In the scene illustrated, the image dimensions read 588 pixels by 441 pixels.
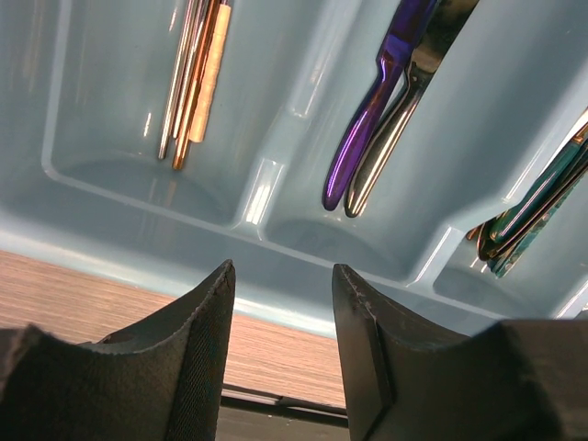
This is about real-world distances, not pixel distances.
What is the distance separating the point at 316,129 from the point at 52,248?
0.532 ft

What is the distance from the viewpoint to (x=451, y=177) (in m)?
0.223

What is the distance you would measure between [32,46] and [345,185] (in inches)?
7.25

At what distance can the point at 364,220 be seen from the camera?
26.6cm

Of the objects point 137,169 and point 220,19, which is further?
point 137,169

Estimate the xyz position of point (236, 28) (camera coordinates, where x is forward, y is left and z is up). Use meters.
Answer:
(0.209, 0.034, 0.113)

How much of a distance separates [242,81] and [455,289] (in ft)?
0.670

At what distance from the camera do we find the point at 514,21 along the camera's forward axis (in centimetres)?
20.3

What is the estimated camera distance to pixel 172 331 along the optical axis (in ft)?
0.253

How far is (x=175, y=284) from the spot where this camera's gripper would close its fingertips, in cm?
6.4

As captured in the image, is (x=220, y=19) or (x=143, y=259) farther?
(x=220, y=19)

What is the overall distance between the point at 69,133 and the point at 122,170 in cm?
3.5

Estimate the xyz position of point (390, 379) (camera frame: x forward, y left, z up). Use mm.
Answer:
(65, -17, -29)

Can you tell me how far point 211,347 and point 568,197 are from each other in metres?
0.282

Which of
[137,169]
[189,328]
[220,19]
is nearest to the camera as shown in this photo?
[189,328]

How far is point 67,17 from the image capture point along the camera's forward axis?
0.535 feet

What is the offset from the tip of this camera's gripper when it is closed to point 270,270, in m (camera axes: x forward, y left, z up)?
(0.052, 0.010, -0.009)

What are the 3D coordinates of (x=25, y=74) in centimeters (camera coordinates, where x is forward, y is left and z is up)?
(15.2, 11.5, 6.3)

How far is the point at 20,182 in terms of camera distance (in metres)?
0.170

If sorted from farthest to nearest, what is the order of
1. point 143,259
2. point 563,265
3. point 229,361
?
point 229,361
point 563,265
point 143,259

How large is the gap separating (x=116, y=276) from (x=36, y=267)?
14.8 centimetres

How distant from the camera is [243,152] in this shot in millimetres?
240

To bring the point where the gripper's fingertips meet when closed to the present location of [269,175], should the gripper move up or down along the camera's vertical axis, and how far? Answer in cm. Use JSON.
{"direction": "up", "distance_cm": 4.4}

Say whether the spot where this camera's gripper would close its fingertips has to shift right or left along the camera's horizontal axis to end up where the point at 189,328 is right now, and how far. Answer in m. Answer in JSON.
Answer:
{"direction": "left", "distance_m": 0.020}

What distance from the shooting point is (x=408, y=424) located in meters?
0.064

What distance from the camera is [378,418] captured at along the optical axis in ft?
0.244

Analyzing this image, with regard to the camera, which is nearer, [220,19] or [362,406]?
[362,406]
